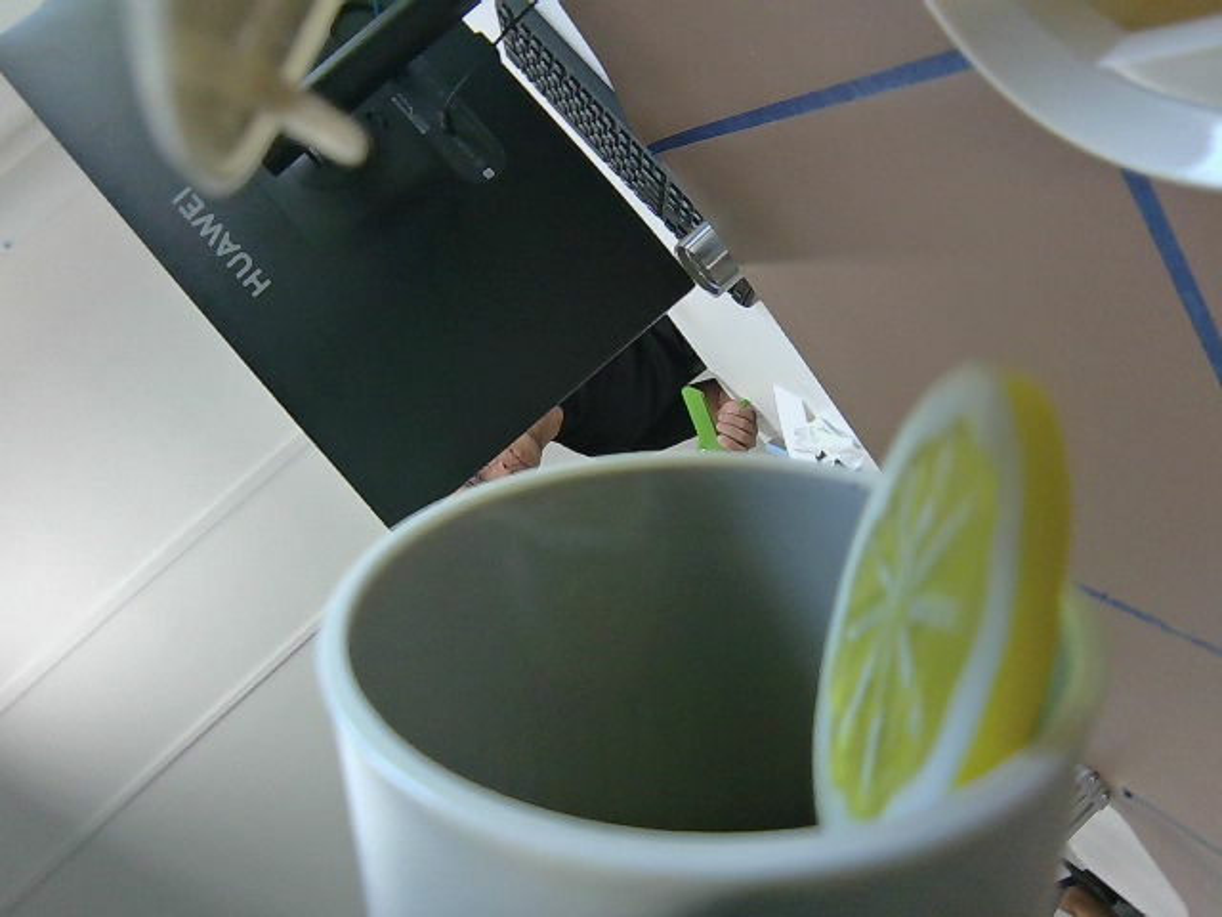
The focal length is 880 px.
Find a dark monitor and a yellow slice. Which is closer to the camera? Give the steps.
Dark monitor: pixel (422, 297), depth ~ 70.0 cm
Yellow slice: pixel (940, 650), depth ~ 11.4 cm
Comparison: 11.4 < 70.0
Closer to the camera: yellow slice
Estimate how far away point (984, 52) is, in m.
0.14
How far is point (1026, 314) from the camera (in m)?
0.44
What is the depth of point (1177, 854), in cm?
92.8
